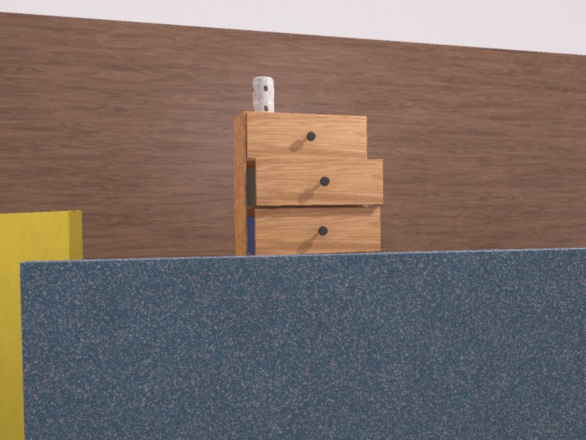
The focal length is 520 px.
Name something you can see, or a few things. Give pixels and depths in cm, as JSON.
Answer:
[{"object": "can", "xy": [263, 94], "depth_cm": 160.3}]

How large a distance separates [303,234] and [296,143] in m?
0.284

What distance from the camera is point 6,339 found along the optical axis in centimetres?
114.7

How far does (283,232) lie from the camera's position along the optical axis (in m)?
1.452

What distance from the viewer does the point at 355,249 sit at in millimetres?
1518

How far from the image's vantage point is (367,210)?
152.6 centimetres

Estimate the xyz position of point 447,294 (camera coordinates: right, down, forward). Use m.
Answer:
(0.210, 0.101, 0.701)

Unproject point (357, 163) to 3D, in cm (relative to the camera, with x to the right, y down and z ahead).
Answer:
(18.7, -16.2, 149.3)

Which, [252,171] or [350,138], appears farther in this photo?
[350,138]

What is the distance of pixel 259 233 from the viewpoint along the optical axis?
143.3cm

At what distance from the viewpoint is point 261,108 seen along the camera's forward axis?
5.265ft

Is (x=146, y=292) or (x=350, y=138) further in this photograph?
(x=350, y=138)

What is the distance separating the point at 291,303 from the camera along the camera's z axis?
673mm

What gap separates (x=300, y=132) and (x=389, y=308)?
0.953 m

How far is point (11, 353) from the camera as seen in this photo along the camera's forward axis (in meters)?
1.169

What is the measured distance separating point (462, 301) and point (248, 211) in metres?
1.072

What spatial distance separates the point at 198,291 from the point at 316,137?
0.996m
